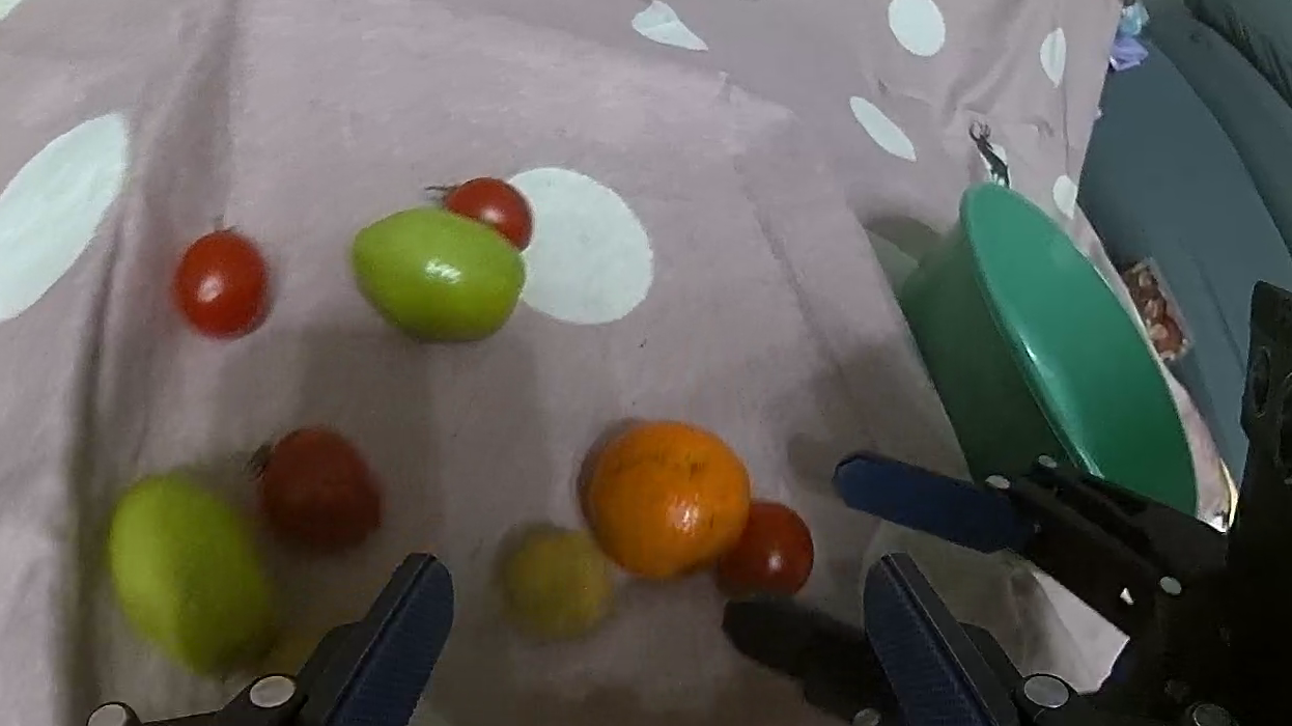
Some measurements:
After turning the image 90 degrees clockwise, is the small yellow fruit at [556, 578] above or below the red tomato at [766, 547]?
above

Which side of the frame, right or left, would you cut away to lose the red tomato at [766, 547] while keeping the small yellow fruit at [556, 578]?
right

